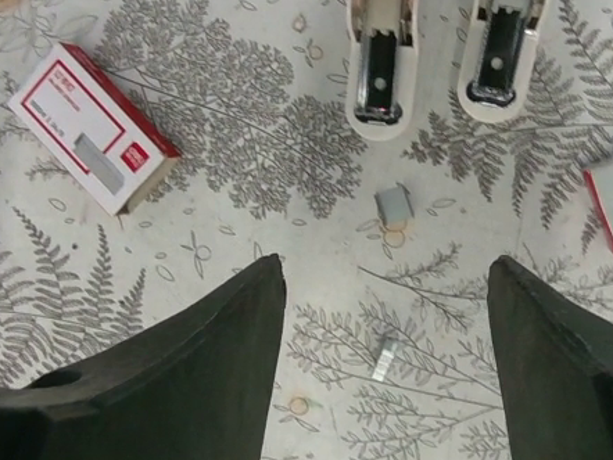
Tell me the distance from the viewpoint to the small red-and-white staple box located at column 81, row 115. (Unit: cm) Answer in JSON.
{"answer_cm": 25.0}
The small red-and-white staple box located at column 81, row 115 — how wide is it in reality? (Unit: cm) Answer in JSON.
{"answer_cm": 3.9}
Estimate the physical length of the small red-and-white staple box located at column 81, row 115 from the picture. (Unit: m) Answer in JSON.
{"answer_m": 0.069}
